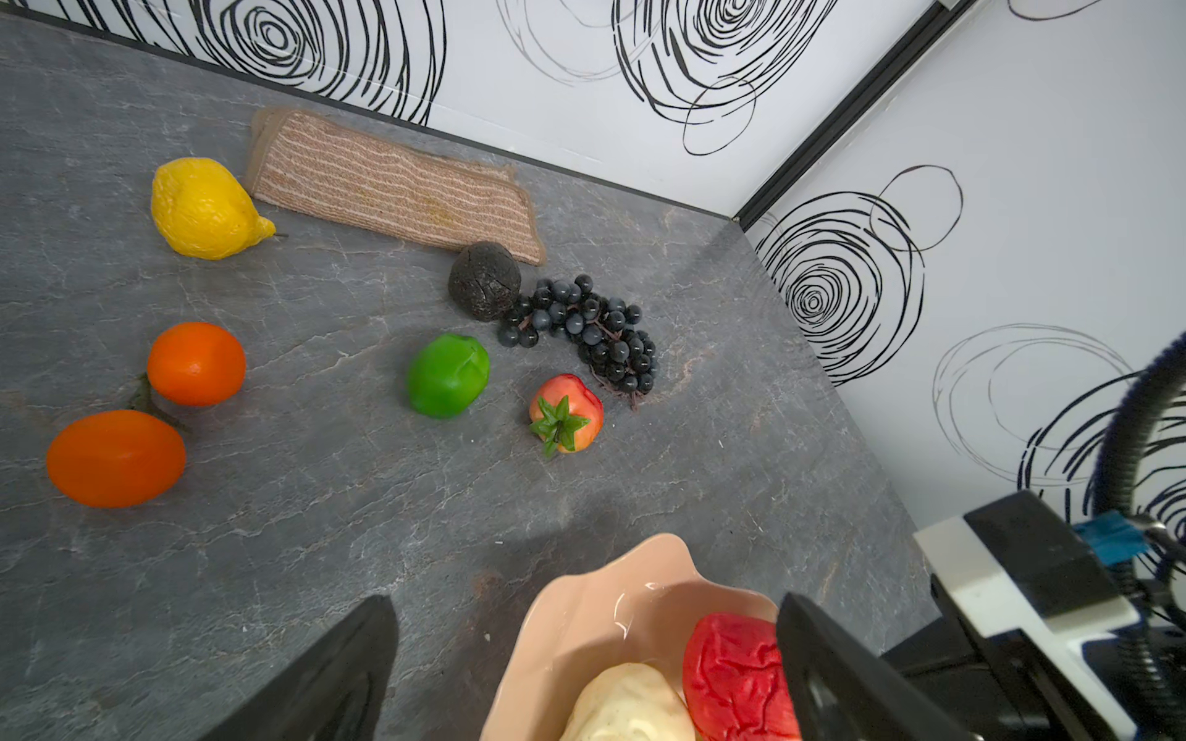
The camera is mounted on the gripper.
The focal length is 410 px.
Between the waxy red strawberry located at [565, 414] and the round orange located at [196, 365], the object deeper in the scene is the waxy red strawberry.
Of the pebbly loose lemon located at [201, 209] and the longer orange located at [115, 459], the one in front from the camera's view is the longer orange.
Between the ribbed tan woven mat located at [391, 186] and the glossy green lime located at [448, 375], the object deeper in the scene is the ribbed tan woven mat.
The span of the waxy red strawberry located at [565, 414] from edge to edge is 54 millimetres.
